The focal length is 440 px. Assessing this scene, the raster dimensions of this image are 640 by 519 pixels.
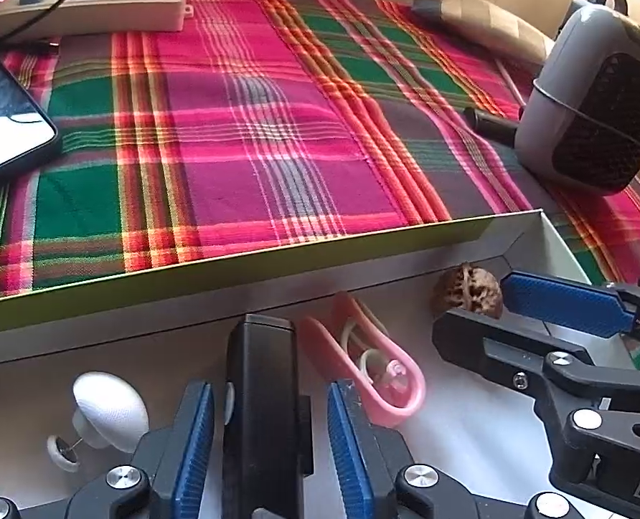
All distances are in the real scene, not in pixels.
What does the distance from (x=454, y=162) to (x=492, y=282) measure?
12.0 cm

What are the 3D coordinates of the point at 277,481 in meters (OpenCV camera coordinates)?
(-0.009, 0.054, 0.098)

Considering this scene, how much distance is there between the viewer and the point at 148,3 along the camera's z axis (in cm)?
24.5

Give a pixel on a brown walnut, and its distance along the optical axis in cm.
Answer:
[468,287], 15.8 cm

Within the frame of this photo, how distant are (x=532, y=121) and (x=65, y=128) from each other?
27.3cm

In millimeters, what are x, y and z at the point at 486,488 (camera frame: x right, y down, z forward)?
(63, 82, 139)

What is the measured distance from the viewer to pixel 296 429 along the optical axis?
0.109m

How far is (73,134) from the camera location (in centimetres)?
18.3

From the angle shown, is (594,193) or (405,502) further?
(594,193)

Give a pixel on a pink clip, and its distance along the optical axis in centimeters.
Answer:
(366, 362), 14.1 centimeters

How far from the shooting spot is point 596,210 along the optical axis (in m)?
0.291

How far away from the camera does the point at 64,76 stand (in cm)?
20.9

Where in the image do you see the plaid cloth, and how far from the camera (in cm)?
(240, 115), 22.3 cm

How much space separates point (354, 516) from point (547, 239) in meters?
0.160

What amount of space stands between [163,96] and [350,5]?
0.272 metres

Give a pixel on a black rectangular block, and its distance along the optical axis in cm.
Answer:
(260, 430), 10.4 cm

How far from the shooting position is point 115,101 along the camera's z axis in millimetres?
203

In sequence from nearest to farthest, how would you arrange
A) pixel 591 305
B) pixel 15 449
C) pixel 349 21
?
pixel 15 449, pixel 591 305, pixel 349 21

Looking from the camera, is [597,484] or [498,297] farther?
[498,297]

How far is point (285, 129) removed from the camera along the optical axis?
227 millimetres

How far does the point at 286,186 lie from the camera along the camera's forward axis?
19.8cm
